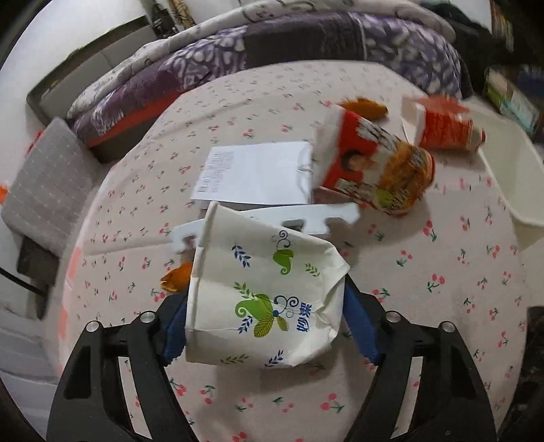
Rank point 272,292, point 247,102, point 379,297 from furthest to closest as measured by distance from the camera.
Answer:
1. point 247,102
2. point 379,297
3. point 272,292

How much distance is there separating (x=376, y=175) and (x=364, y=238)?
0.158 feet

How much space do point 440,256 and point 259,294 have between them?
0.139 metres

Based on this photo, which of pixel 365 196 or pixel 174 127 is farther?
pixel 174 127

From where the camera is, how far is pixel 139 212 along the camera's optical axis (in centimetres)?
22.7

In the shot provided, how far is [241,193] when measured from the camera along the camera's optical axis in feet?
0.597

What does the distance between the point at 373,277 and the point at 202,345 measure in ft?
0.383

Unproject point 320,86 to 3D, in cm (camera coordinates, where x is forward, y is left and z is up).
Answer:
(25.2, -7.0, 19.7)

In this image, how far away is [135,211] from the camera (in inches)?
9.06

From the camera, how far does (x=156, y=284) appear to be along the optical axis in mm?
172

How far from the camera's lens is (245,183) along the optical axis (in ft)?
0.613

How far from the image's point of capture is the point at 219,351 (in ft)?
0.262

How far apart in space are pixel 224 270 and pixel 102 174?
1.356m

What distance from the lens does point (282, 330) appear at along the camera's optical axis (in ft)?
0.303

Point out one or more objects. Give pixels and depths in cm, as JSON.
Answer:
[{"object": "cherry-print tablecloth", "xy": [442, 306], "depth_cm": 10.5}, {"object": "glossy red snack packet", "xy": [370, 167], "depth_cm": 12.1}, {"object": "flat white sheet", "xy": [254, 177], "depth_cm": 18.8}, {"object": "crumpled white paper bag", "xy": [265, 292], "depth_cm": 9.7}]

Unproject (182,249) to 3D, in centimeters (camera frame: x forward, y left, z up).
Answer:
(16.0, 7.3, -2.1)

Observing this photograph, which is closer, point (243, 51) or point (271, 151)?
point (271, 151)

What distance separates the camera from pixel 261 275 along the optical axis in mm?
100
